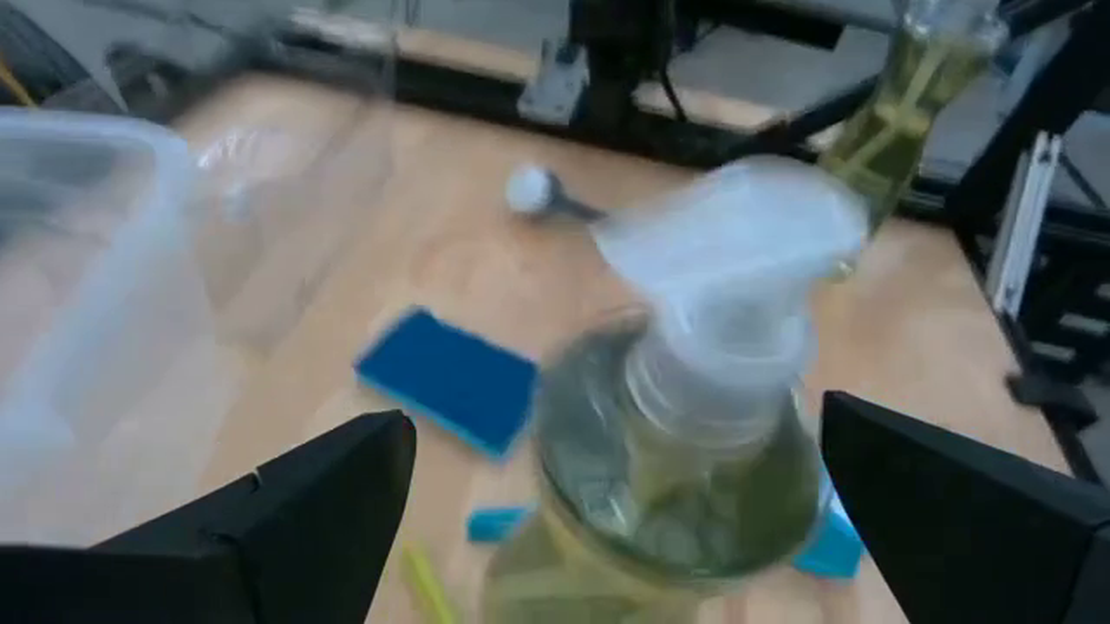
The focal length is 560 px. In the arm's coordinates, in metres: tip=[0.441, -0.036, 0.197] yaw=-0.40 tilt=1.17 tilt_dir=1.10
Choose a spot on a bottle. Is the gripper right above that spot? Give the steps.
Bottle: at (680, 461)
Going straight down, the gripper lands at: (611, 415)
Error right in the image ≈ 0.011 m
Error up in the image ≈ -0.011 m
Image right, in the arm's axes = (cos(yaw), sin(yaw)) = (cos(-0.40), sin(-0.40)) = (0.921, -0.389)
Image up, in the arm's axes = (-sin(yaw), cos(yaw)) = (0.389, 0.921)
Move = error right × image right + error up × image up = 0.011 × (0.921, -0.389) + (-0.011) × (0.389, 0.921) = (0.006, -0.014) m
New position = tip + move = (0.441, -0.036) + (0.006, -0.014) = (0.447, -0.050) m
Length of the move = √(0.006² + (-0.014)²) = 0.015 m
Lined up (within 0.02 m)? 0.015 < 0.02, so yes
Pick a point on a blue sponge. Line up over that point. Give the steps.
Blue sponge: at (444, 373)
Going straight down, the gripper lands at: (611, 415)
Error right in the image ≈ -0.051 m
Error up in the image ≈ 0.154 m
Image right, in the arm's axes = (cos(yaw), sin(yaw)) = (cos(-0.40), sin(-0.40)) = (0.921, -0.389)
Image up, in the arm's axes = (-sin(yaw), cos(yaw)) = (0.389, 0.921)
Move = error right × image right + error up × image up = -0.051 × (0.921, -0.389) + 0.154 × (0.389, 0.921) = (0.013, 0.162) m
New position = tip + move = (0.441, -0.036) + (0.013, 0.162) = (0.454, 0.126) m
Length of the move = √(0.013² + 0.162²) = 0.163 m
Lined up before moving (within 0.02 m)? 0.163 ≥ 0.02, so no
